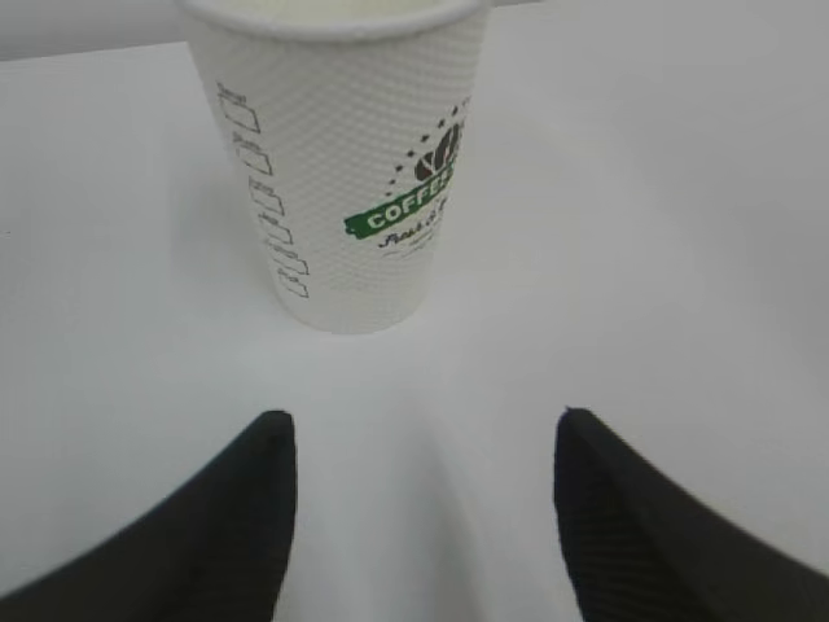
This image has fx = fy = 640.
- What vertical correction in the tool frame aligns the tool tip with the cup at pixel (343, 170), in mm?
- For the arm to point straight at the cup at pixel (343, 170), its up/down shift in the gripper frame is 44 mm up.
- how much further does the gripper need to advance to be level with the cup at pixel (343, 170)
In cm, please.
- 5.6 cm.
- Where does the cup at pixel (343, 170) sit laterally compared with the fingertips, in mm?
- 20 mm left to line up with the cup at pixel (343, 170).
